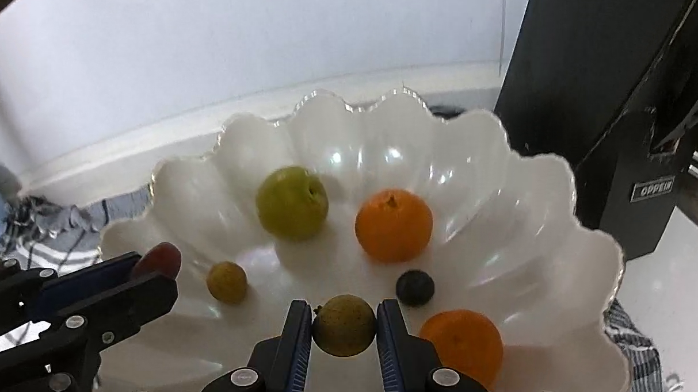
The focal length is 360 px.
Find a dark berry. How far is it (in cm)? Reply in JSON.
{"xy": [415, 288], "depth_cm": 19.4}
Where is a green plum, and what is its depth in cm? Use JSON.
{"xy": [290, 203], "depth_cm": 22.0}
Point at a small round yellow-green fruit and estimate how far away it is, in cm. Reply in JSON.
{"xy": [344, 325], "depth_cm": 11.5}
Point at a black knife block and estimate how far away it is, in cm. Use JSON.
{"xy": [626, 141], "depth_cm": 13.4}
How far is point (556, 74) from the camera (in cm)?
17.2
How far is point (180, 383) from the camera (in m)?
0.170
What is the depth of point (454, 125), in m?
0.224
